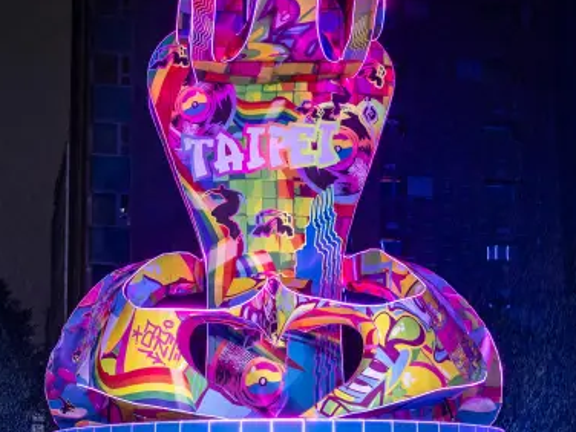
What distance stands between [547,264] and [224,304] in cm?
3619

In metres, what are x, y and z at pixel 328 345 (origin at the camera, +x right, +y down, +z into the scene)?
(0.61, 1.94, 20.32)

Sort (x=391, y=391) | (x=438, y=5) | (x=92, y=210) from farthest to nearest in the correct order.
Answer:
(x=438, y=5)
(x=92, y=210)
(x=391, y=391)

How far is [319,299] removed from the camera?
65.0 ft

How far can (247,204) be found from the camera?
67.3ft

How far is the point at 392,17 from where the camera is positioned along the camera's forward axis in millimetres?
55289

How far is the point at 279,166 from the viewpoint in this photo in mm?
20427

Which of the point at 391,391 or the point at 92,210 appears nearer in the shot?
the point at 391,391

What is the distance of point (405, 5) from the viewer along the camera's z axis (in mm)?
56551

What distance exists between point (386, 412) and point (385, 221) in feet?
113

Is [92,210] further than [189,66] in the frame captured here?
Yes

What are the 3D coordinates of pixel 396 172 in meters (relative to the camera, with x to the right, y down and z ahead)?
(4.29, -1.72, 54.67)

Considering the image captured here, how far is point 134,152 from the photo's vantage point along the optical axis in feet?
154

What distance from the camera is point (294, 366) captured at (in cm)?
1991

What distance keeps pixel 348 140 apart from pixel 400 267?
82.5 inches

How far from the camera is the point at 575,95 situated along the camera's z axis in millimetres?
61609

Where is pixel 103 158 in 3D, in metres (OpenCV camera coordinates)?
(-6.54, -2.02, 48.39)

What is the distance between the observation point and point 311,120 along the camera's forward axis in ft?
67.7

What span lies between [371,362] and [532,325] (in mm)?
23581

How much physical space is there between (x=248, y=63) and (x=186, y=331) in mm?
4153

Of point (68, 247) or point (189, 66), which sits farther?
point (68, 247)

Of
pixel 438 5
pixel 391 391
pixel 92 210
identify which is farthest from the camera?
pixel 438 5

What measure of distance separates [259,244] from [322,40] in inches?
136
